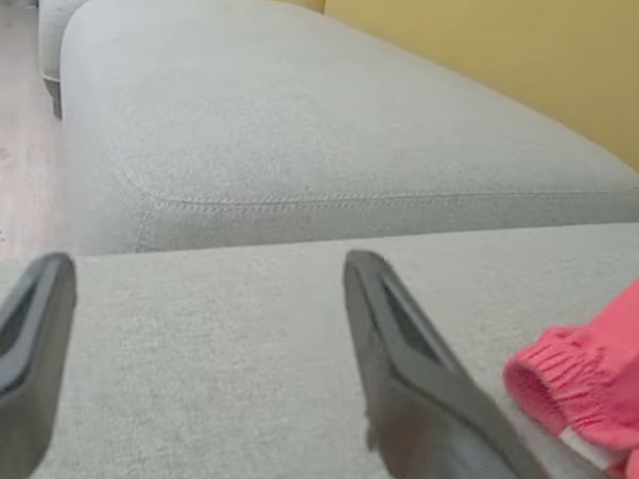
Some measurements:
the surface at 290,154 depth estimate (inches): 24.5
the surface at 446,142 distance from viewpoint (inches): 27.4
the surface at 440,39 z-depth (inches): 46.2
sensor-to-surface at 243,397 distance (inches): 10.6
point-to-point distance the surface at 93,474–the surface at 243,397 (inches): 2.7
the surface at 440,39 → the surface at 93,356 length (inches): 40.0
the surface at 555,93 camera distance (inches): 36.7
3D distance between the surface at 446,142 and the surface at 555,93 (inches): 12.2
